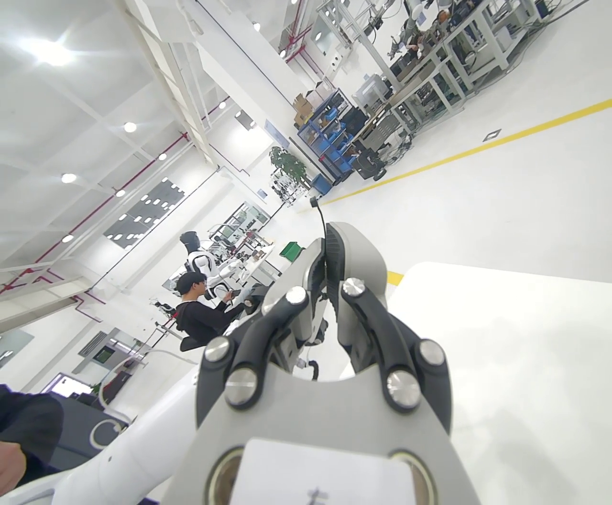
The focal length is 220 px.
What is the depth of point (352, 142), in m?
3.895
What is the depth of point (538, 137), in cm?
154.0
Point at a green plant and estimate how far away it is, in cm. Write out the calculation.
Location: (281, 158)
Endpoints: (270, 151), (306, 176)
Size in the image = √((306 − 270)² + (176 − 151)²) = 44 px
Actual size ≈ 108.4 cm
Distance from the camera = focal length × actual size / size in the image = 220 × 108.4 / 44 = 542.0 cm
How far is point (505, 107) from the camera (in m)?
2.154
